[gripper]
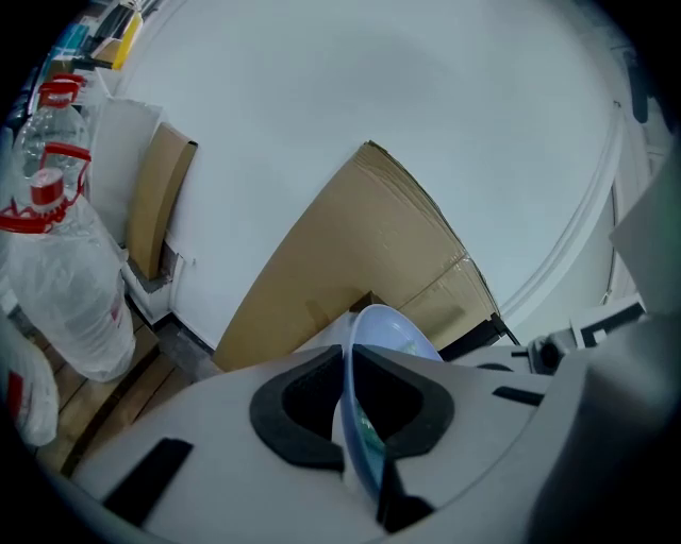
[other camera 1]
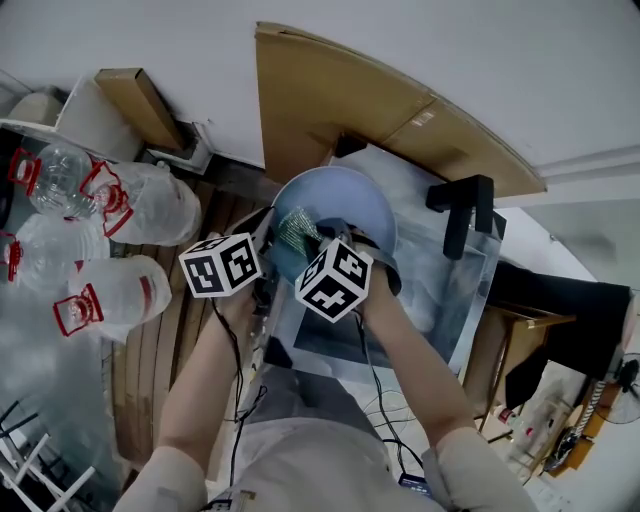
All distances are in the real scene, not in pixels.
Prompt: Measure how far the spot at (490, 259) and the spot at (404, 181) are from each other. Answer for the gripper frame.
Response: Roughly 275 mm in a straight line.

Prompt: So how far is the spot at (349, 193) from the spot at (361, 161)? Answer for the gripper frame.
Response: Roughly 64 mm.

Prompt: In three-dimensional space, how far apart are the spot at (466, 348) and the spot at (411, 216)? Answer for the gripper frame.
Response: Just about 327 mm.

